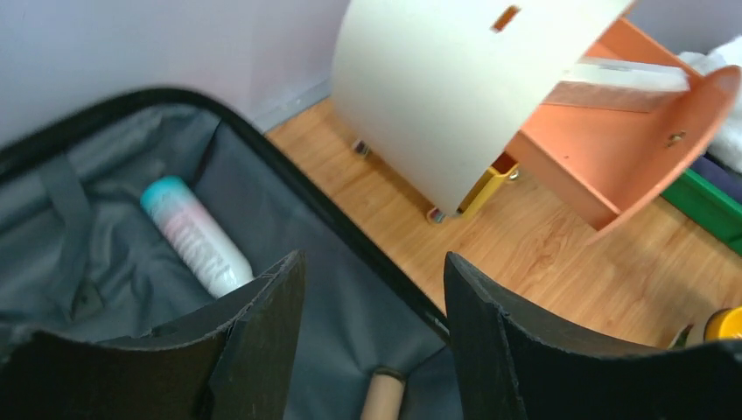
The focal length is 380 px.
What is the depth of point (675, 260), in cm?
49.0
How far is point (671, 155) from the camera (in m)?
0.257
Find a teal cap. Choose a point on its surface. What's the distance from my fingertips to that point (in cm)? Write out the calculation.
Where the fingertips would meet: at (374, 257), depth ≈ 14.9 cm
Teal cap: at (163, 189), depth ≈ 36.0 cm
Ahead = object depth - fingertip depth = 36.0 - 14.9 = 21.1 cm
Right of the fingertips ≈ -20.4 cm
Down from the fingertips ≈ -4.1 cm
Distance = √(ahead² + right² + down²) = √(21.1² + (-20.4)² + (-4.1)²) = 29.6 cm
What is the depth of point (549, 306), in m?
0.435
